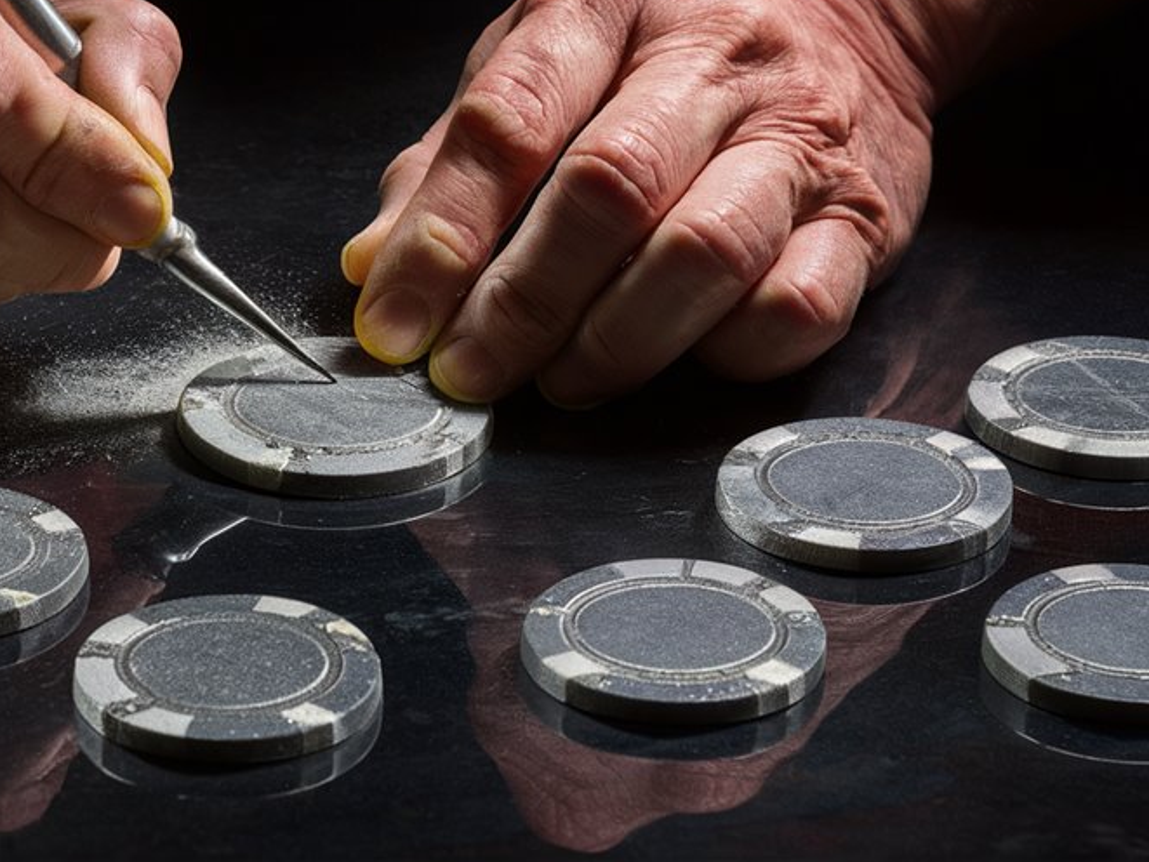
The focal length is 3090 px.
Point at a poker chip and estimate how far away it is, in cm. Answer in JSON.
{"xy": [325, 424], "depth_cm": 39.4}
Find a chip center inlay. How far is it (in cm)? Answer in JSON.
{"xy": [334, 412], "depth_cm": 39.8}
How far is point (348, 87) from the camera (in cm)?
51.3
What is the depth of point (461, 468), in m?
0.390
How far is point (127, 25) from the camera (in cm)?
42.0
